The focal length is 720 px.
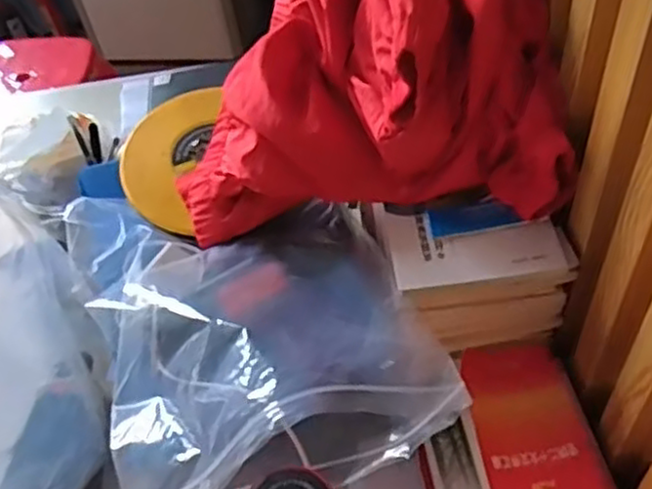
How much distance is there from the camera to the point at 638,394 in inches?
21.12

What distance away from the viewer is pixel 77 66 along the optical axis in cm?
169.5

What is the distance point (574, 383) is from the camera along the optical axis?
0.664 m

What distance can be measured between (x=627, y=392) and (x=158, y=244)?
1.442 ft

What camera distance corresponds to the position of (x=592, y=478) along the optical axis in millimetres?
595

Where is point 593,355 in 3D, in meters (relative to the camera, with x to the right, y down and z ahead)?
(0.237, 0.099, 0.624)

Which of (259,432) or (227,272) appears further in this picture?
(227,272)

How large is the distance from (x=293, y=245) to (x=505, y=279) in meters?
0.191

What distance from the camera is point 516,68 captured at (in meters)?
0.585

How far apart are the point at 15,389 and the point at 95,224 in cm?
17.7

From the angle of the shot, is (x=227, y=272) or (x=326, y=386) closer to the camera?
(x=326, y=386)

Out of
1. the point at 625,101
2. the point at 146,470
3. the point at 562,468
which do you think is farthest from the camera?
the point at 562,468

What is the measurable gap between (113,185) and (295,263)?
0.233 metres

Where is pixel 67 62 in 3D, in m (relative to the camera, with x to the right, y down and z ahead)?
(-0.604, -0.427, 1.719)

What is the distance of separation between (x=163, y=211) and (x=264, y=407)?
0.294 meters

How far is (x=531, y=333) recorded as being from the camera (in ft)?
2.153

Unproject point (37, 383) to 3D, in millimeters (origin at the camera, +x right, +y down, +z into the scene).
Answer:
(-288, 139, 745)

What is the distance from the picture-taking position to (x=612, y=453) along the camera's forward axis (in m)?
0.619

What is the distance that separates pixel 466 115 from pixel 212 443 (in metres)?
0.327

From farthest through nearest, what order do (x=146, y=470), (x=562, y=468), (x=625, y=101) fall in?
(x=562, y=468), (x=146, y=470), (x=625, y=101)

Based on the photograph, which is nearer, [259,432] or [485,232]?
[259,432]

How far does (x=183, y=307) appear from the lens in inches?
23.11

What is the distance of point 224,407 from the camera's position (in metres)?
0.513
